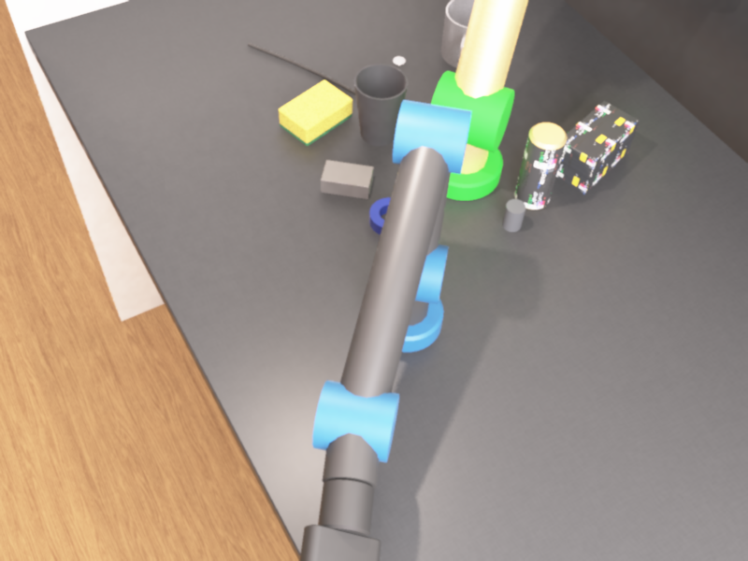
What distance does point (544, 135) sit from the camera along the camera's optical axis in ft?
3.979

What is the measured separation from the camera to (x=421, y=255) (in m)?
0.973

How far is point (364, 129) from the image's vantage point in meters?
1.359

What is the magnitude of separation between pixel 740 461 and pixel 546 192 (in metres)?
0.455

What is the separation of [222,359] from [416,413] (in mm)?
264

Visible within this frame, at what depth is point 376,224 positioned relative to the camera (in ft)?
4.124

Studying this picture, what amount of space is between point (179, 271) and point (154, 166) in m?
0.211

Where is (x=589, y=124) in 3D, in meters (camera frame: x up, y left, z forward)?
(0.237, -0.328, 1.317)

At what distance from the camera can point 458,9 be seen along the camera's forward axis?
149.5cm

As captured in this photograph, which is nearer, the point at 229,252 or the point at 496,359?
the point at 496,359

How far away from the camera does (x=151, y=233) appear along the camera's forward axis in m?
1.256

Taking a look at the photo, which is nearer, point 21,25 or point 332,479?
point 332,479

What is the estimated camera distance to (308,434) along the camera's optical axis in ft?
3.523

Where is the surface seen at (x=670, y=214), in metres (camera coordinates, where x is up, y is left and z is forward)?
(0.100, -0.450, 1.311)

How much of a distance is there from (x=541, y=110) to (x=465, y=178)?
24.1 centimetres

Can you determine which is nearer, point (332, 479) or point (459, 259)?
point (332, 479)

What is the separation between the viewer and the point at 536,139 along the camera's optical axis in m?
1.207

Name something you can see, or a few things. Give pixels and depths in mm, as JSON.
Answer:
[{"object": "cylinder", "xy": [513, 215], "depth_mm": 1251}, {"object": "box", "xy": [347, 179], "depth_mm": 1294}]
